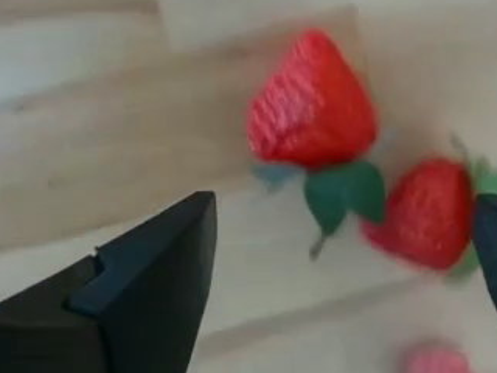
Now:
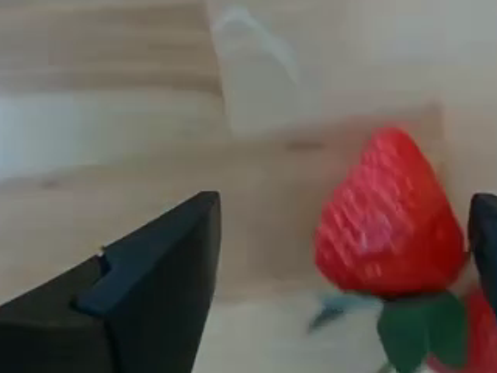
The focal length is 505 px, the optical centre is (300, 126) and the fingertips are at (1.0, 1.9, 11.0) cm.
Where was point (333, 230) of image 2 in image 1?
[259, 114]
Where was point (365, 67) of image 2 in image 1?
out of view
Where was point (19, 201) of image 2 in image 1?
out of view
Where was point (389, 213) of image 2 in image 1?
[312, 100]
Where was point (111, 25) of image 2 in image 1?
out of view
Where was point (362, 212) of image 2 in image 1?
[288, 101]
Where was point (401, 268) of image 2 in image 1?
[320, 139]
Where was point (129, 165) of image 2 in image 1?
[83, 84]
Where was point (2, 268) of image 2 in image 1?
out of view
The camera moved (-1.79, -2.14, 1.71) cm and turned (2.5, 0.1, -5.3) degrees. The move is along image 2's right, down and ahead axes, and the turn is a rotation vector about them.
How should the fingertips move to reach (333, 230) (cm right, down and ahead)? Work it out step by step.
Same point in image 1: (259, 114)
Lens distortion: small
With the camera's turn undone = (259, 114) rotated by (-2.5, -0.1, 5.3) degrees = (258, 132)
Disparity in y = 132 − 230 = -98 px
Pixels from centre = 132 − 126 = 6 px
Depth = (focal length × move down − pixels from centre × move ahead) ÷ disparity = (505 × (-2.14) − 6 × 1.71) ÷ (-98) = (-1080.7 − 10.26) ÷ (-98) = -1090.96 ÷ (-98) = 11.1 cm
Right of the camera = (x − centre x) × depth ÷ focal length = (333 − 300) × 11.1 ÷ 505 = 0.7 cm
Down from the camera = (y − centre y) × depth ÷ focal length = (230 − 126) × 11.1 ÷ 505 = 2.3 cm
From the fingertips = (right, down, depth) − fingertips = (0.7, 2.3, 11.1) − (1.0, 1.9, 11.0) = (-0.3, 0.4, 0.1) cm
Is that point where the fingertips would close? yes
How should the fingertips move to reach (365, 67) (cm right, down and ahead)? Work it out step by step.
Same point in image 1: out of view, so can't triangulate
Estimated depth ≈ 12.4 cm
Right of the camera = (x − centre x) × depth ÷ focal length = (365 − 300) × 12.4 ÷ 505 = 1.6 cm
Down from the camera = (y − centre y) × depth ÷ focal length = (67 − 126) × 12.4 ÷ 505 = -1.4 cm
From the fingertips = (right, down, depth) − fingertips = (1.6, -1.4, 12.4) − (1.0, 1.9, 11.0) = (0.6, -3.3, 1.4) cm
Is that point where the fingertips would close? no
